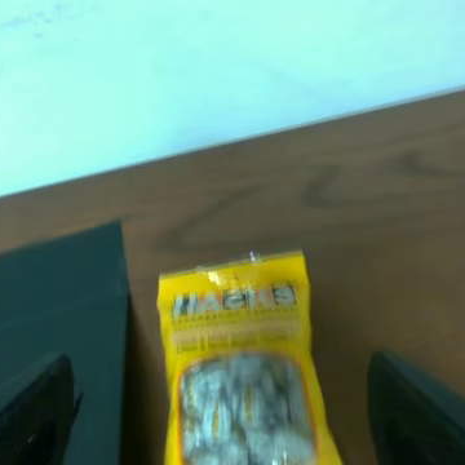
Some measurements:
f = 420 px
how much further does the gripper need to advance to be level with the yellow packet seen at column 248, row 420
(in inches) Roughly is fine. 4 in.
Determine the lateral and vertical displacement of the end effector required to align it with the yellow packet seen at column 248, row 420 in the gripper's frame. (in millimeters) Right by 20 mm, down by 134 mm.
